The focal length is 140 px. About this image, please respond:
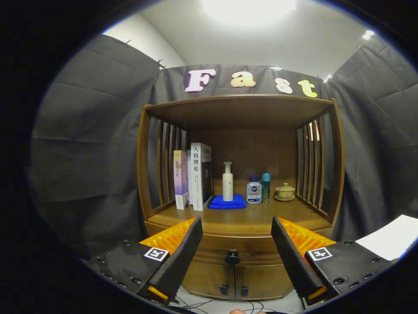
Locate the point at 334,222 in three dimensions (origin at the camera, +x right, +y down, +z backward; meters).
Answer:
(0.314, 0.197, -0.222)

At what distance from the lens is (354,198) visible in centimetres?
53.9

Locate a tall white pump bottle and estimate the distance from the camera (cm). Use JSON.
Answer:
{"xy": [227, 182], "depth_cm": 54.7}

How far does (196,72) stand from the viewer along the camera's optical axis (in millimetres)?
1200

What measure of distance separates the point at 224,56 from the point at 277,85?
4.014 feet

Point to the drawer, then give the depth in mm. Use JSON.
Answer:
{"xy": [236, 245], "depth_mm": 283}

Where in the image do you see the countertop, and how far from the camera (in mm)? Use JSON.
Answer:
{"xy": [245, 220], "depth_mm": 370}

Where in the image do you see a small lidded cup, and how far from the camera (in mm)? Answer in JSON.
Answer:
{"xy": [285, 191], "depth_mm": 489}

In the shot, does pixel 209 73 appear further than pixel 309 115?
Yes

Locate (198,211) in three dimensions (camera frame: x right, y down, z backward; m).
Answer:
(-0.043, 0.213, -0.464)

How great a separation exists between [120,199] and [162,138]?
2.079 feet

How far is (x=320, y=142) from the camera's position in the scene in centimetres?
34.4

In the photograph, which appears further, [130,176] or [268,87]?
[268,87]

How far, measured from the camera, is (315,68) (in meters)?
1.198

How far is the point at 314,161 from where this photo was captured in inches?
15.16

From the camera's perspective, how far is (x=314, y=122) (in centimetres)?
38.6

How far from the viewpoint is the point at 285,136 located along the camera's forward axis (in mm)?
589

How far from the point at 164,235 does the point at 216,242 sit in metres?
0.262

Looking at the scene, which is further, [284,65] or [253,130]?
[284,65]

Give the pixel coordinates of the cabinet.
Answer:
(240, 279)

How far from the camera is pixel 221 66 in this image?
3.958 feet

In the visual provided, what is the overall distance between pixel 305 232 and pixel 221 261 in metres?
0.321

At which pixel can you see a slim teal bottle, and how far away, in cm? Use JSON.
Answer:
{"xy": [266, 188], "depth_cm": 51.4}
